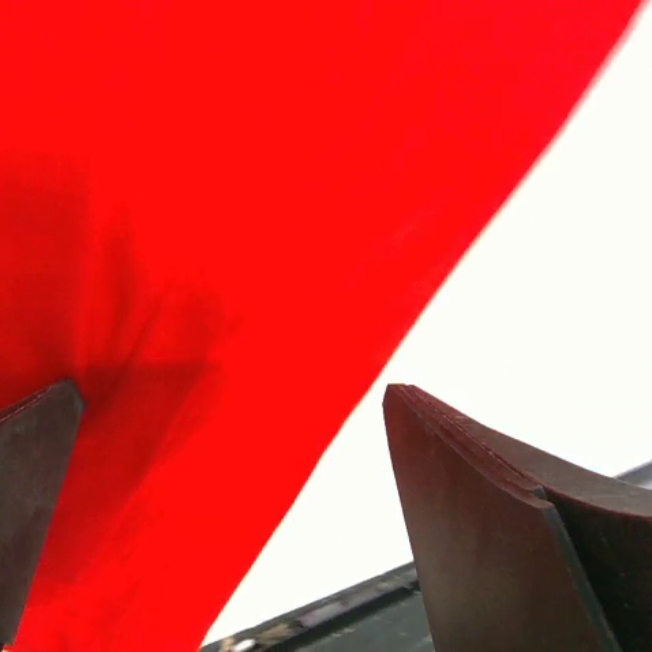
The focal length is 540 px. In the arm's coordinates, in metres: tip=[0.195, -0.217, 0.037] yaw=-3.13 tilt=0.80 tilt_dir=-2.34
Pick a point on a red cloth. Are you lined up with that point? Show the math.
Red cloth: at (194, 208)
Going straight down, the gripper lands at: (191, 372)
Offset right in the picture ≈ 0.004 m
Offset up in the picture ≈ 0.049 m
Picture right, in the arm's axes = (cos(yaw), sin(yaw)) = (cos(-3.13), sin(-3.13)) = (-1.000, -0.012)
Picture up, in the arm's axes = (-sin(yaw), cos(yaw)) = (0.012, -1.000)
Move = offset right * picture right + offset up * picture up = 0.004 * (-1.000, -0.012) + 0.049 * (0.012, -1.000) = (-0.003, -0.049) m
Target = tip + move = (0.195, -0.217) + (-0.003, -0.049) = (0.192, -0.266) m
Length of the move = sqrt((-0.003)^2 + (-0.049)^2) = 0.049 m
Lined up (within 0.02 m)? 0.049 >= 0.02, so no
